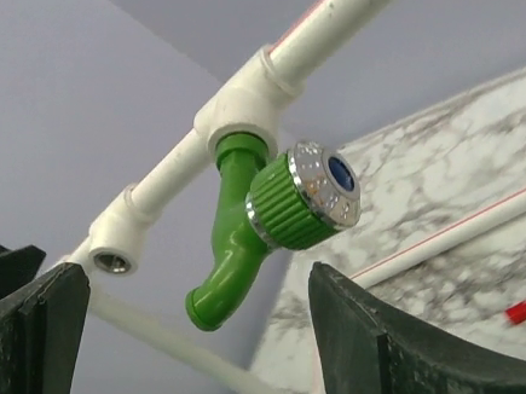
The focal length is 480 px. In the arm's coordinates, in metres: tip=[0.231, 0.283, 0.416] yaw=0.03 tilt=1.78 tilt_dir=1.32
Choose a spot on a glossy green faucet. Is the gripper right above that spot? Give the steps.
Glossy green faucet: pixel (241, 253)
Where the gripper would land: right of the picture
Gap right in the picture: about -0.004 m
Gap up in the picture: about 0.039 m
Picture right, in the arm's axes = (cos(yaw), sin(yaw)) = (cos(0.03), sin(0.03)) = (1.000, 0.030)
Picture up, in the arm's axes = (-sin(yaw), cos(yaw)) = (-0.030, 1.000)
Move = gap right * picture right + gap up * picture up = -0.004 * (1.000, 0.030) + 0.039 * (-0.030, 1.000) = (-0.005, 0.039) m
Target = tip + move = (0.231, 0.283) + (-0.005, 0.039) = (0.226, 0.322) m
Length of the move = sqrt((-0.005)^2 + 0.039^2) = 0.039 m
Lined up (within 0.02 m)? 0.039 >= 0.02, so no
